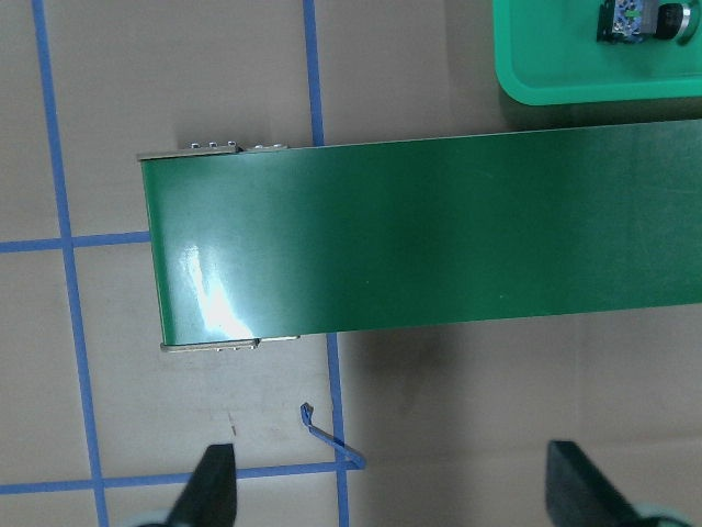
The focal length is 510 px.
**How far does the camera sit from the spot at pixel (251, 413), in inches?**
19.5 inches

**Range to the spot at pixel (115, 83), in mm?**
459 millimeters

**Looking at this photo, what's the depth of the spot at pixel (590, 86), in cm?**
44.1 centimeters

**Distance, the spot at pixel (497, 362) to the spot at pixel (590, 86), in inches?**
10.5 inches

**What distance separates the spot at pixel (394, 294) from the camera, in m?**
0.411 meters

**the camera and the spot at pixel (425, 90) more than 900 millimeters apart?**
No

